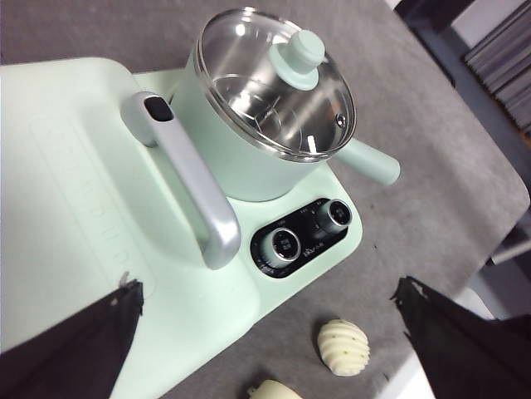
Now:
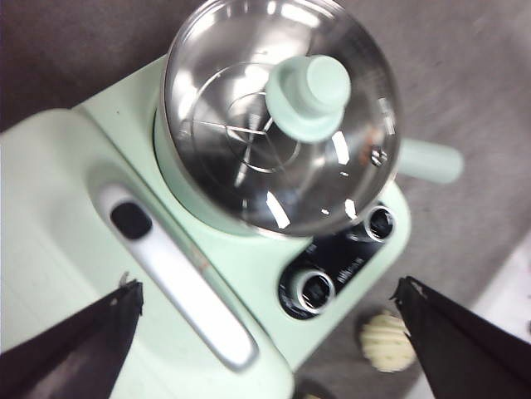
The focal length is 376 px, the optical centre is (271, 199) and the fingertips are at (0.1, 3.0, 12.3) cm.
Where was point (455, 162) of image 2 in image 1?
[392, 165]
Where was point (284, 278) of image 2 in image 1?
[257, 237]
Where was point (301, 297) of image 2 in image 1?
[272, 246]
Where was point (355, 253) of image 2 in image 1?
[317, 238]
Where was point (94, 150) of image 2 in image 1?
[129, 87]
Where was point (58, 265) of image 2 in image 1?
[82, 145]
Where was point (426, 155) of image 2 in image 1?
[369, 154]
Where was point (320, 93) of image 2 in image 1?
[308, 45]
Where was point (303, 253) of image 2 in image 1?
[273, 223]
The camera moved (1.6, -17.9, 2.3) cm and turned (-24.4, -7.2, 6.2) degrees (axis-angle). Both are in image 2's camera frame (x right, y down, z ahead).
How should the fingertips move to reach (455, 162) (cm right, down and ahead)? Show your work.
Match in image 1: (392, 165)
Lens distortion: small
Corrected for the turn = (392, 165) rotated by (24.4, 7.2, -6.2) degrees = (456, -42)
Parallax in y = -42 - 162 = -204 px
Pixels from centre = -42 - 199 = -241 px
Depth = (focal length * move down - pixels from centre * move ahead) / parallax = (376 * (-17.9) - (-241) * 2.3) / (-204) = (-6730.4 - (-554.3)) / (-204) = -6176.1 / (-204) = 30.3 cm
Right of the camera = (x - centre x) * depth / focal length = (455 - 271) * 30.3 / 376 = 14.8 cm
Down from the camera = (y - centre y) * depth / focal length = (162 - 199) * 30.3 / 376 = -3.0 cm
Offset = (right, down, depth) - fingertips = (14.8, -3.0, 30.3) - (0.1, 3.0, 12.3) = (14.7, -6.0, 18.0) cm
Between the fingers? no
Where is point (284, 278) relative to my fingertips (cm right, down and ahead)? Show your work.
Match in image 1: (257, 237)
Lens distortion: small
Corrected for the turn = (257, 237) rotated by (24.4, 7.2, -6.2) degrees = (301, 71)
Parallax in y = 71 - 278 = -207 px
Pixels from centre = 71 - 199 = -128 px
Depth = (focal length * move down - pixels from centre * move ahead) / parallax = (376 * (-17.9) - (-128) * 2.3) / (-207) = (-6730.4 - (-294.4)) / (-207) = -6436 / (-207) = 31.1 cm
Right of the camera = (x - centre x) * depth / focal length = (284 - 271) * 31.1 / 376 = 1.1 cm
Down from the camera = (y - centre y) * depth / focal length = (278 - 199) * 31.1 / 376 = 6.5 cm
Offset = (right, down, depth) - fingertips = (1.1, 6.5, 31.1) - (0.1, 3.0, 12.3) = (1.0, 3.5, 18.8) cm
Between the fingers? no
